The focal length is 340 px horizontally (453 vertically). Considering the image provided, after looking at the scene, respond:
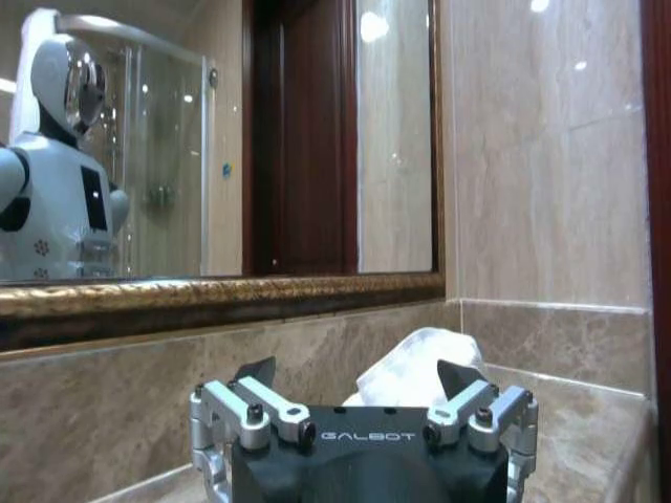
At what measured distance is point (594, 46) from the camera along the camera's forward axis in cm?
71.7

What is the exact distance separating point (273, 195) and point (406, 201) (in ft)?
2.844

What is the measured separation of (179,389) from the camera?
16.49 inches

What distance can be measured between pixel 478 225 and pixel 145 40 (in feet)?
6.685

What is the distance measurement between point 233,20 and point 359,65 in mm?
1065

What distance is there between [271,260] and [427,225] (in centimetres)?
92.3

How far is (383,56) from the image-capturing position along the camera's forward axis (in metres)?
1.129

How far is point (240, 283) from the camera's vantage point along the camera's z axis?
1.536 feet

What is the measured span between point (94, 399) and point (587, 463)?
0.581 metres

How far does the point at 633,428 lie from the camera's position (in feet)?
1.703

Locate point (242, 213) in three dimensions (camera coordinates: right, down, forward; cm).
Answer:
(-47.3, -15.8, 167.4)

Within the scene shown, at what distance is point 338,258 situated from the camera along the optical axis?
131.4 cm

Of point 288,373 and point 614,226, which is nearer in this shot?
point 288,373

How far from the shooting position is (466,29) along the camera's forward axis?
93.0 cm

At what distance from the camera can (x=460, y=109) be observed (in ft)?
3.059

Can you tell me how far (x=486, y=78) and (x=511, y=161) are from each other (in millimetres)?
186

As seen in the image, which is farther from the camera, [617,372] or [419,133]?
[419,133]

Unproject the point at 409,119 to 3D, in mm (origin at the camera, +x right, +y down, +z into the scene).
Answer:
(217, -316, 1053)

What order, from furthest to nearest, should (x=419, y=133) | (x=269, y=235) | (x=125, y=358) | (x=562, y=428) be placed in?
(x=269, y=235), (x=419, y=133), (x=562, y=428), (x=125, y=358)

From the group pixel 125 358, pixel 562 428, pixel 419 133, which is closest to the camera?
pixel 125 358

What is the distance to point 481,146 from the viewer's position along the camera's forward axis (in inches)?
34.89

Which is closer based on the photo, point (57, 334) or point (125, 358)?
point (57, 334)

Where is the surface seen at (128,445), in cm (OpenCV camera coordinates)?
(-23.5, 15.9, 37.9)
